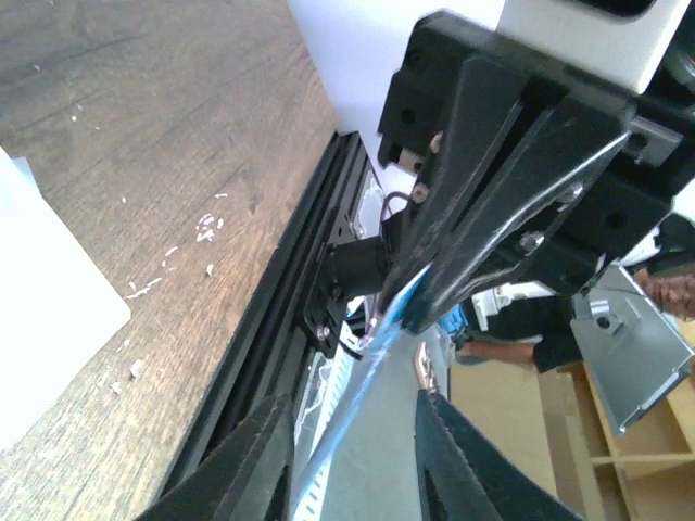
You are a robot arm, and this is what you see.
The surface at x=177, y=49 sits 33 centimeters from the camera.
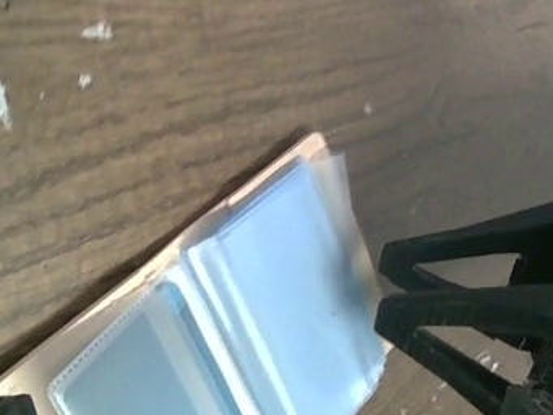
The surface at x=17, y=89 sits 17 centimeters from the camera.
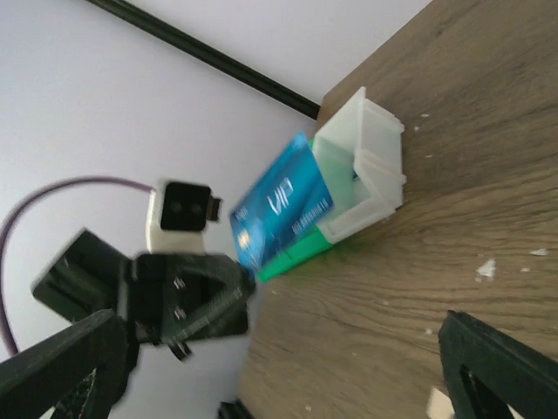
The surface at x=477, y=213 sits 31 centimeters from the camera.
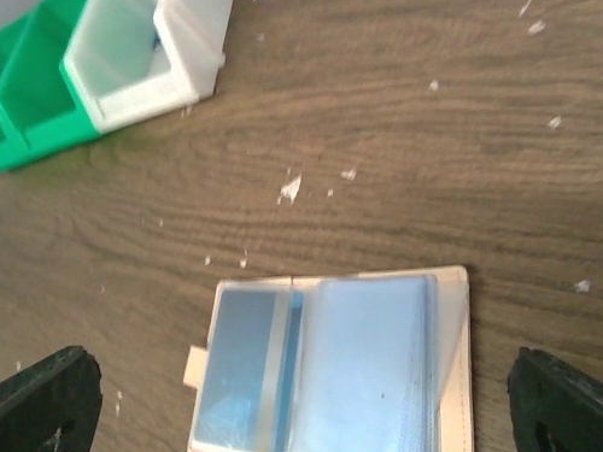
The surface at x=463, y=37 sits 29 centimeters from the camera.
